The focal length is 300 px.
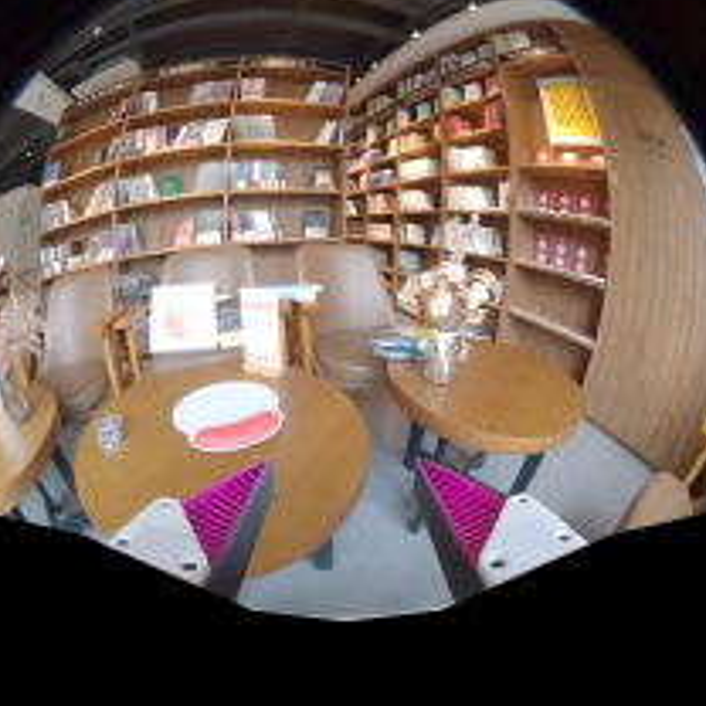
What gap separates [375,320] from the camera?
148.8 centimetres

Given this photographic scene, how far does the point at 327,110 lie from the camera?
1756 mm

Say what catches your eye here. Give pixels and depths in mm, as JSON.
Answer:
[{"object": "red-and-white mat", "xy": [229, 412], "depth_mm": 561}, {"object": "round wooden table", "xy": [154, 483], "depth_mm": 354}]

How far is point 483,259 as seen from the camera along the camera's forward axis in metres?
2.42

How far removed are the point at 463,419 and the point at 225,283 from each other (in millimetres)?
1106

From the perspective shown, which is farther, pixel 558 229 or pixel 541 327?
pixel 541 327

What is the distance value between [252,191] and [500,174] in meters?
1.95

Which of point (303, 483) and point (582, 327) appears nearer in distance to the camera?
point (303, 483)

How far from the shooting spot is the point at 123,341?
3.882 ft

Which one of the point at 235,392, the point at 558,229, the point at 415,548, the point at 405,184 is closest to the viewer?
the point at 235,392

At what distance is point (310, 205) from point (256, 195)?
49.1cm

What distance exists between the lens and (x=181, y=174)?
1.72m

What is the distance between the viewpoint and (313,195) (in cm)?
214.7

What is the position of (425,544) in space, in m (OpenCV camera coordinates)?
(0.238, 0.617, 0.790)

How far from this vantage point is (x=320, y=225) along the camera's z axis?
222.3 cm

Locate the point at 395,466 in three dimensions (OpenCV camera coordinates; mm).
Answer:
(176, 466, 1151)

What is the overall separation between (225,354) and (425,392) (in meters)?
0.77

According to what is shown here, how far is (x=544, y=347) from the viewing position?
1.98 meters
